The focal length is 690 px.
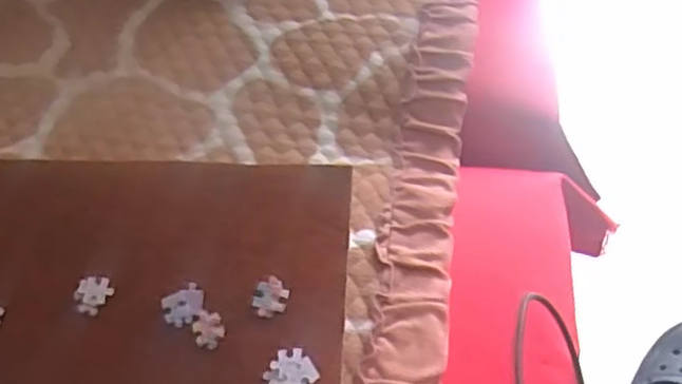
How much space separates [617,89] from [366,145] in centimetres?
120.6

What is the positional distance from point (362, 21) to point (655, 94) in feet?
3.859

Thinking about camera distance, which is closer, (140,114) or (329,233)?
(329,233)

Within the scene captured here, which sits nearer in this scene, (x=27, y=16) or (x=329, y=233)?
(x=329, y=233)

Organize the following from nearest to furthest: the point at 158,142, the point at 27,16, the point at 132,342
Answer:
the point at 132,342 < the point at 158,142 < the point at 27,16

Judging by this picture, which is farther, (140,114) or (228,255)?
(140,114)

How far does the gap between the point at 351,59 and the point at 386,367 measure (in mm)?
314

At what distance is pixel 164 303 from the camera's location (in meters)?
0.519

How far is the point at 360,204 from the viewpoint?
0.590 m

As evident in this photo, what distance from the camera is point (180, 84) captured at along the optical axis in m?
0.674

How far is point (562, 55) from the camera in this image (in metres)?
1.739

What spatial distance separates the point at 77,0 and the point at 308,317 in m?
0.451

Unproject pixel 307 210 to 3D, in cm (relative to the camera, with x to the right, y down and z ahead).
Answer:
(-2.6, 1.4, 53.7)

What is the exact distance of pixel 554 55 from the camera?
1751 millimetres

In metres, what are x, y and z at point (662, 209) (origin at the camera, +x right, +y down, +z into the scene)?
(0.704, 0.038, 1.509)

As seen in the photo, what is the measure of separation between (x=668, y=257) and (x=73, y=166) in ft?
4.243

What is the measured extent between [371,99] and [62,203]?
0.292 m

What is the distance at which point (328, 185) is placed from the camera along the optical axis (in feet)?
1.773

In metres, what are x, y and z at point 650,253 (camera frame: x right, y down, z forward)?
(0.674, 0.134, 1.500)

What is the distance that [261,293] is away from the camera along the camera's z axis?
1.685ft

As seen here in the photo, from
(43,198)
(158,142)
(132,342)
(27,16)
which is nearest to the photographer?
(132,342)

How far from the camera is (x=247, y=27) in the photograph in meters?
0.702

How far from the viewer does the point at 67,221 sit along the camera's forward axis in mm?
565
